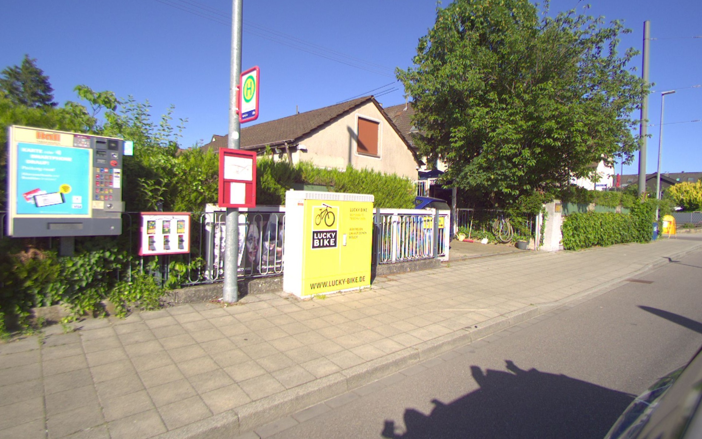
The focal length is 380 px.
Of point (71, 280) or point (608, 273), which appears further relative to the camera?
point (608, 273)

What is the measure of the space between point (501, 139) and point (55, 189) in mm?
10294

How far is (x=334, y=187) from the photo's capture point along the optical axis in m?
6.98

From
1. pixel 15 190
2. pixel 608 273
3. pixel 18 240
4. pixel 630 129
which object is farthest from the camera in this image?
pixel 630 129

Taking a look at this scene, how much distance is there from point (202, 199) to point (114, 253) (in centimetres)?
132

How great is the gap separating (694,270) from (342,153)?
10.6 m

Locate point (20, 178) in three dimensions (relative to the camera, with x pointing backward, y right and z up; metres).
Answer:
(-3.53, -3.15, 0.38)

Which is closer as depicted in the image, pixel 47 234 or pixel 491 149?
pixel 47 234

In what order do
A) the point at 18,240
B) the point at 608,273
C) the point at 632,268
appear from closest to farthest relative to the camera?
the point at 18,240 < the point at 608,273 < the point at 632,268

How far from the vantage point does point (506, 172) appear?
40.0ft

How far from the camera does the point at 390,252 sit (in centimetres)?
803

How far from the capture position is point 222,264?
537 cm

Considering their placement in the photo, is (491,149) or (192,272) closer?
(192,272)

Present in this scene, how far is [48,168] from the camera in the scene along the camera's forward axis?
3680mm

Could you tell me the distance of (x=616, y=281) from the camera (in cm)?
854

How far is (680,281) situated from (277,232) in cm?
919

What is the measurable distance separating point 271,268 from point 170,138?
7.77 feet

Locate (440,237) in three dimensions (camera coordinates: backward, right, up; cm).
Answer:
(-1060, 250, -47)

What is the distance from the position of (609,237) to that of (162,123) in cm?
1725

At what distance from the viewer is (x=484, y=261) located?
9.40 metres

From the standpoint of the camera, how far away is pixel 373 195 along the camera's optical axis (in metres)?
7.57

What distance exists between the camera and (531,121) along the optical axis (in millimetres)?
10725

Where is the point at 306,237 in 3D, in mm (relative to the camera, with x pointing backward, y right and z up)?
(-5417, -648, -244)
